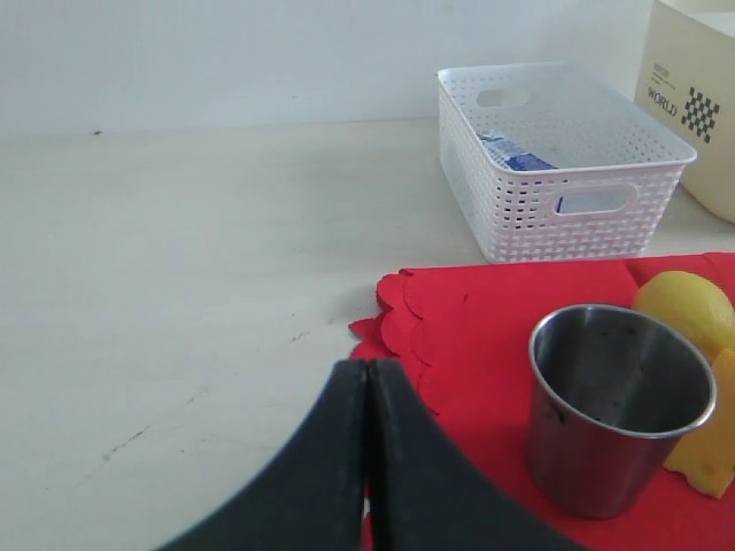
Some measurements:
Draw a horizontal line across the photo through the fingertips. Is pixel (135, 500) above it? No.
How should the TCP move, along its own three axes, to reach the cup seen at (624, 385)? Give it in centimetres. The fingertips will meet the cup seen at (624, 385) after a gripper-frame move of 13.0 centimeters right, 9.4 centimeters down and 14.6 centimeters forward.
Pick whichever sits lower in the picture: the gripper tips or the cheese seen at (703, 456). In the picture, the cheese seen at (703, 456) appears lower than the gripper tips.
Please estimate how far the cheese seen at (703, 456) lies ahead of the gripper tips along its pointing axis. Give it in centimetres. 13.2 centimeters from the fingertips.
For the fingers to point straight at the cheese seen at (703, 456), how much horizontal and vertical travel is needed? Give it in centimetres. 16.8 centimeters right and 12.6 centimeters down to line up with the cheese seen at (703, 456).
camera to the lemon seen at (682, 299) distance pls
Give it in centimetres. About 32.7 centimeters.
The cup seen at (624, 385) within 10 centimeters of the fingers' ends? No.
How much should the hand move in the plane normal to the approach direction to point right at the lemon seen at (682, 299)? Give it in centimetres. In the gripper's frame, pointing the fingers straight at the lemon seen at (682, 299) calls for a shift of 18.0 centimeters right and 6.9 centimeters down.
